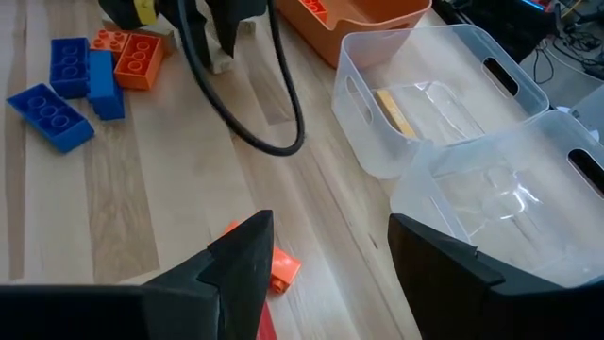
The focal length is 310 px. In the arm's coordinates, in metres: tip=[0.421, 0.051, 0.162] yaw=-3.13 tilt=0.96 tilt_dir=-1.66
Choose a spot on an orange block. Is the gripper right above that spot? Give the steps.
Orange block: pixel (280, 264)
Where the gripper would land: (290, 309)
Offset right in the picture ≈ -0.011 m
Offset up in the picture ≈ 0.026 m
Picture right, in the arm's axes = (cos(yaw), sin(yaw)) = (cos(-3.13), sin(-3.13)) = (-1.000, -0.012)
Picture up, in the arm's axes = (-sin(yaw), cos(yaw)) = (0.012, -1.000)
Move = offset right × picture right + offset up × picture up = -0.011 × (-1.000, -0.012) + 0.026 × (0.012, -1.000) = (0.011, -0.026) m
New position = tip + move = (0.421, 0.051) + (0.011, -0.026) = (0.432, 0.025) m
Distance to move = √(0.011² + (-0.026)²) = 0.028 m
Lined up (within 0.02 m)? 0.028 ≥ 0.02, so no
